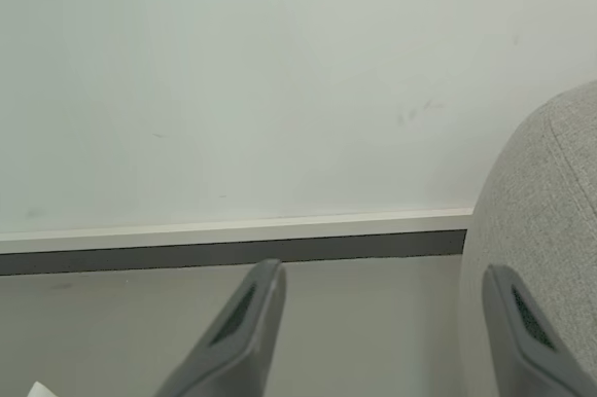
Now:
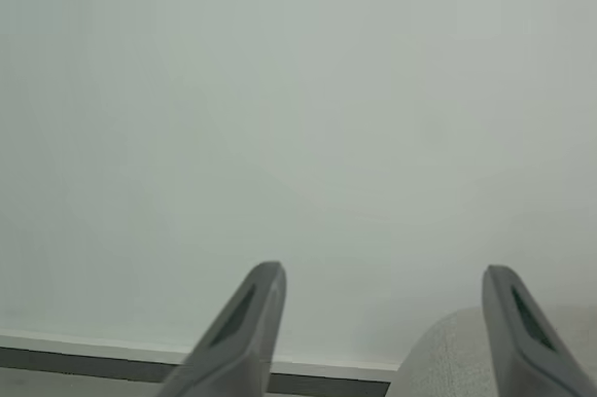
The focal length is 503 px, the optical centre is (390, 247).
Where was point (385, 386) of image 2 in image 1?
[462, 234]
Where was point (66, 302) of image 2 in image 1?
[82, 191]
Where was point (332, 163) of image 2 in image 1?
out of view
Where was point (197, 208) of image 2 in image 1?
[190, 39]
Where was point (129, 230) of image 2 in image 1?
[120, 87]
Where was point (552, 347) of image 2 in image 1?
on the gripper
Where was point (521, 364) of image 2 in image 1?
on the gripper
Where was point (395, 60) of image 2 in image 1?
out of view
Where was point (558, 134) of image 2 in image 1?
out of view
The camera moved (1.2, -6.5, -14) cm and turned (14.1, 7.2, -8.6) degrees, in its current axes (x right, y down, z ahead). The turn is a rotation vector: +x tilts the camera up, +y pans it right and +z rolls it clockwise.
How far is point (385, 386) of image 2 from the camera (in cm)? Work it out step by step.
In image 1: (462, 234)
Lens distortion: small
With the camera's turn undone = (462, 234) rotated by (-14.1, -7.2, 8.6) degrees = (391, 365)
Disparity in y = 365 - 386 = -21 px
Pixels from centre = 365 - 247 = 118 px
Depth = (focal length · move down - pixels from centre · move ahead) / disparity = (503 · (-6.5) - 118 · (-14)) / (-21) = (-3269.5 - (-1652)) / (-21) = -1617.5 / (-21) = 77.0 cm
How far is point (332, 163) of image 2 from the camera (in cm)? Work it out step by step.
In image 1: out of view, so can't triangulate
Depth ≈ 62.2 cm
